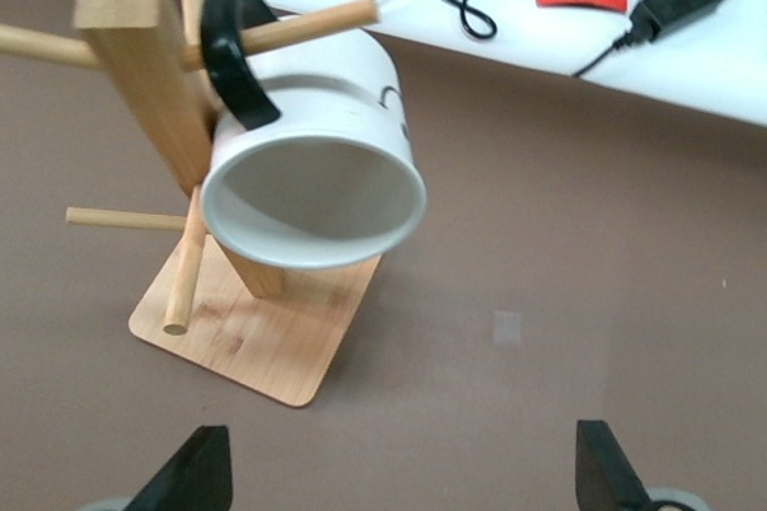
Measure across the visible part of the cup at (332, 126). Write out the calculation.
Actual span ≈ 7.9 cm
Endpoints: (217, 126), (406, 126)
Span in pixels = 406 - 217 = 189 px
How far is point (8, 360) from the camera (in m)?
0.44
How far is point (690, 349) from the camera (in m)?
0.52
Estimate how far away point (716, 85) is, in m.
0.65
